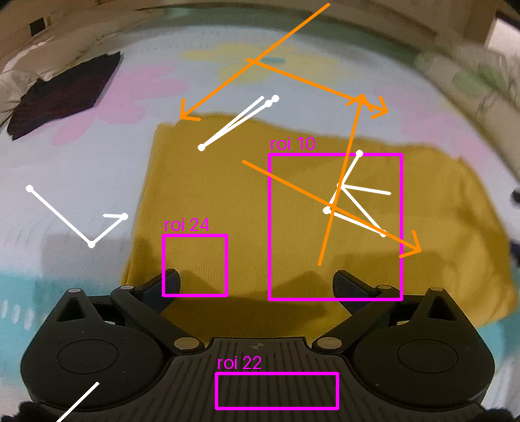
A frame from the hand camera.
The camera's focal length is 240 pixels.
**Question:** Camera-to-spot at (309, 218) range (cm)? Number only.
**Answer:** 18.7

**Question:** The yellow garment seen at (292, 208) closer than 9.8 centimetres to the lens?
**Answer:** nope

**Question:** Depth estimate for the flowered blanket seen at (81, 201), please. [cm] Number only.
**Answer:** 17.8

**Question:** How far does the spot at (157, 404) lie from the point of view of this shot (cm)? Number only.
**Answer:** 3.6

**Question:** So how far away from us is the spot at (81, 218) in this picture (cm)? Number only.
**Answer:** 16.7

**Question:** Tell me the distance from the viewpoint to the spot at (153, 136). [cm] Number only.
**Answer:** 23.4

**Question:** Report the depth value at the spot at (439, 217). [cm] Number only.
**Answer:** 20.0

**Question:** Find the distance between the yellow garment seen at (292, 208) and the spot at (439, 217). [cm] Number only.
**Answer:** 16.4

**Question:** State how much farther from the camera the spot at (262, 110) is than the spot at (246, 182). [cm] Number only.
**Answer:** 7.5

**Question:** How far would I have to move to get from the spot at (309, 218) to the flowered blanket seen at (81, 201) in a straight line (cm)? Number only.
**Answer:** 20.5

